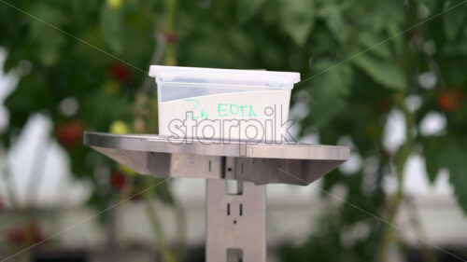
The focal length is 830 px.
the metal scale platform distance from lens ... 1.041 m.
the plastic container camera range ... 0.979 m.
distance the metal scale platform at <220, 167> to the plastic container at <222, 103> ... 0.100 m.
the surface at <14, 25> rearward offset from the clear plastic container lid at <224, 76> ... 0.528 m.
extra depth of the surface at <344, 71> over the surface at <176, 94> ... 0.308 m.
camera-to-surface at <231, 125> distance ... 0.974 m.
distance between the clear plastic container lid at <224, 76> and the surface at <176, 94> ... 0.061 m.
